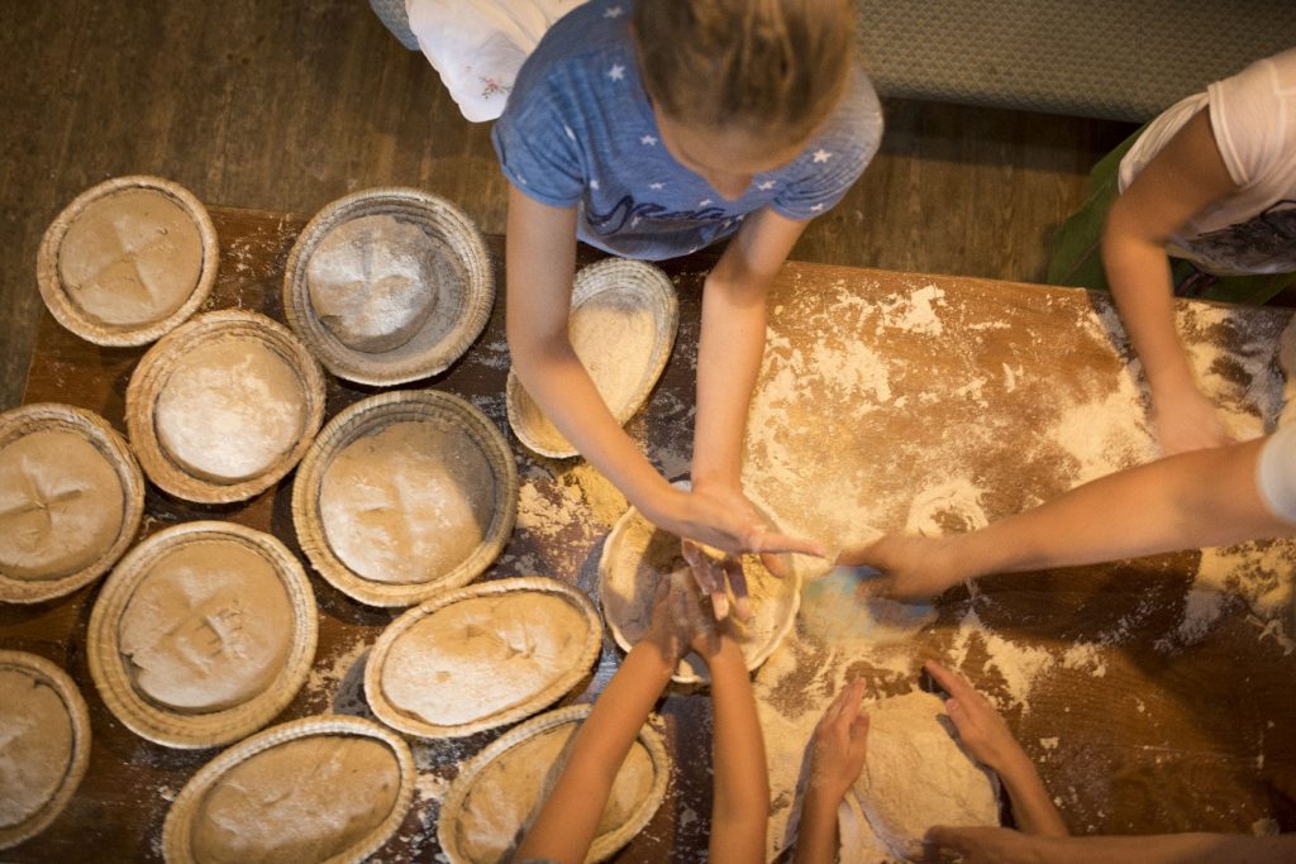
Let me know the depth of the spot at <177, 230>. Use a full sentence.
Seen from the camera, the spot at <177, 230> lies at a depth of 46.1 inches.
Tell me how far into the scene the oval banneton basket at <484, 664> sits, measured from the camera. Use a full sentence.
The scene depth at the oval banneton basket at <484, 664> is 42.8 inches.
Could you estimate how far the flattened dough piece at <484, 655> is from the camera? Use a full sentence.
The distance from the camera to the flattened dough piece at <484, 655> is 42.9 inches.
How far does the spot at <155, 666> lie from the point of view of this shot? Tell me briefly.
The scene depth at the spot at <155, 666> is 42.4 inches.
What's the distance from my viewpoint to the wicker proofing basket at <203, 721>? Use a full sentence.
The distance between the lens and the wicker proofing basket at <203, 721> is 42.2 inches.
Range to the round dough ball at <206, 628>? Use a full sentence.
From the lens, the round dough ball at <206, 628> is about 42.8 inches away.
